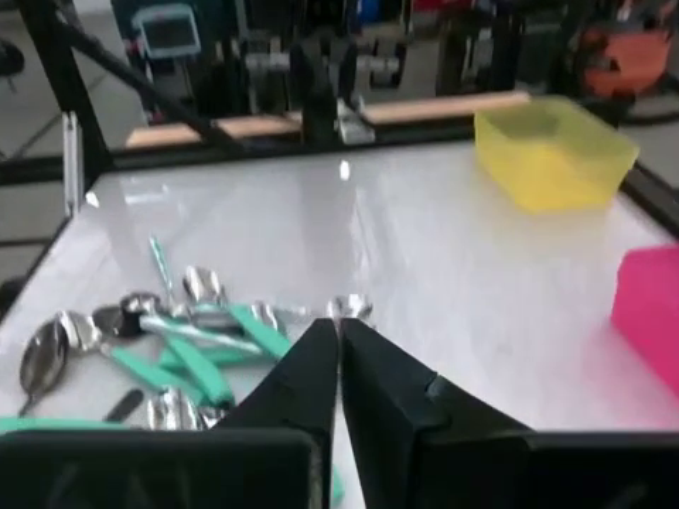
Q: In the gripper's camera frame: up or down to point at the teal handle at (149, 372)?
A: Down.
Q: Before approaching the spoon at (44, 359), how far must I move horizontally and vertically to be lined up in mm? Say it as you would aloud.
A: Two hundred thirty millimetres left / one hundred seventy-two millimetres down.
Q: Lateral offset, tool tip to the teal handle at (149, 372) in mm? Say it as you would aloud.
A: One hundred thirty-three millimetres left.
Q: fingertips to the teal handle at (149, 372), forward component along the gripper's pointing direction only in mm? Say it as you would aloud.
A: Two hundred forty millimetres.
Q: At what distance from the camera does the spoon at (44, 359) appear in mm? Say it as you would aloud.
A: Four hundred five millimetres.
